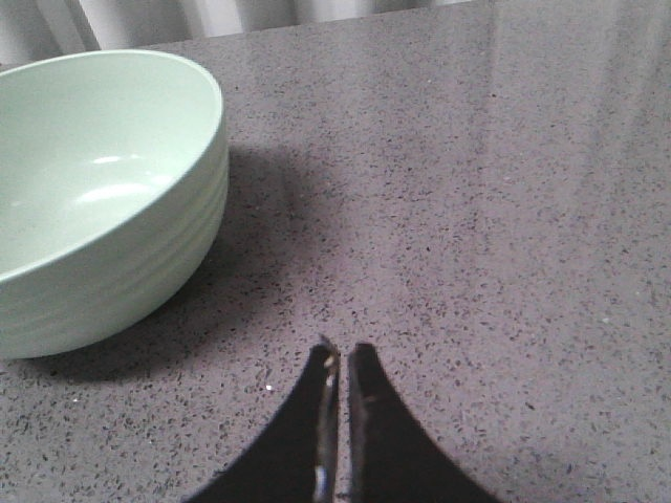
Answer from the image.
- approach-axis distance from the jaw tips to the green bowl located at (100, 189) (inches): 9
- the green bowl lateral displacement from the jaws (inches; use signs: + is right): -6
